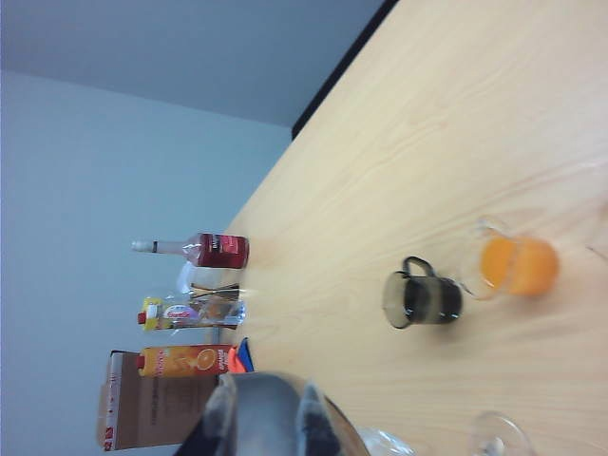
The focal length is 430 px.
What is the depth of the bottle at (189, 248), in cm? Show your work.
Real size ≈ 29.0 cm
Endpoints: (132, 245), (248, 252)
Size in pixels = √((248 - 132)² + (252 - 245)²) = 116 px
Distance from the camera = focal length × real size / size in pixels = 430 × 29.0 / 116 = 107.5 cm
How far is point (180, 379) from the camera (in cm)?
128.5
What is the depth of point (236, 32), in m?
2.20
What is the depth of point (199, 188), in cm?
256.7
